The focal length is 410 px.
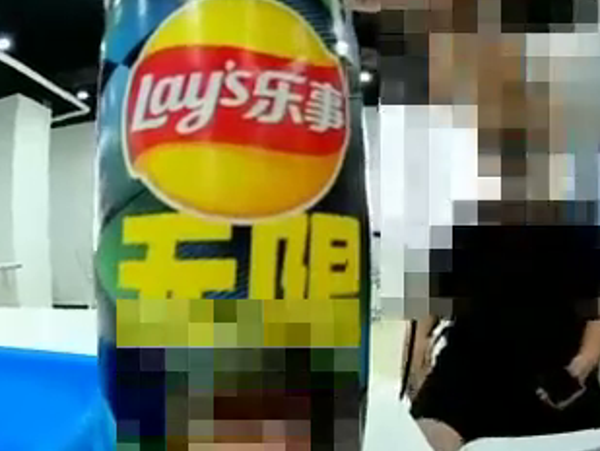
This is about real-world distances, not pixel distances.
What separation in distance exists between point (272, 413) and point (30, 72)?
4.358 meters

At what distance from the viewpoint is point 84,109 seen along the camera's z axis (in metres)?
4.485

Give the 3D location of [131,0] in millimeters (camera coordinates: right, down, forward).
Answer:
(-34, -52, 76)

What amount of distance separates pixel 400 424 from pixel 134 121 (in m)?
0.290

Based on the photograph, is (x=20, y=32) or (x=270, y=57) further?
(x=20, y=32)

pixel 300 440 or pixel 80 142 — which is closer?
pixel 300 440

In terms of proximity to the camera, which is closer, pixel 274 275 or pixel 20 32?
pixel 274 275

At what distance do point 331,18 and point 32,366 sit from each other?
23.6 centimetres

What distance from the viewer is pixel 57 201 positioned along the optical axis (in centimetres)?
445.1

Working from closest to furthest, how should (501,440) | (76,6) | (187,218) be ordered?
1. (187,218)
2. (501,440)
3. (76,6)

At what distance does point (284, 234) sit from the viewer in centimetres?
7.4

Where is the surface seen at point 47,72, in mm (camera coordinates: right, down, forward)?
(-2520, -1721, 3491)

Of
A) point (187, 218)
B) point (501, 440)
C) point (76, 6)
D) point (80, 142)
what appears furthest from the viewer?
point (80, 142)

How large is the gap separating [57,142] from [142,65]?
556.3 centimetres

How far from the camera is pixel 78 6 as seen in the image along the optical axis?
266.1 centimetres

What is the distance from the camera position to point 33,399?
19.2 centimetres

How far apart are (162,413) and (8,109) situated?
4544 millimetres

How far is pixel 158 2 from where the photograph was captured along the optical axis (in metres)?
0.073

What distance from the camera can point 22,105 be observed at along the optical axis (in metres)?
3.388

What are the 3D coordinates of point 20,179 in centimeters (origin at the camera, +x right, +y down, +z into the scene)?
(-270.8, -55.8, 335.3)

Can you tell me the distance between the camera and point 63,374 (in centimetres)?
19.3

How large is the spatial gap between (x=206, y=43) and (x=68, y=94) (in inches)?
188.35

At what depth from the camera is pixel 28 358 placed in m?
0.194
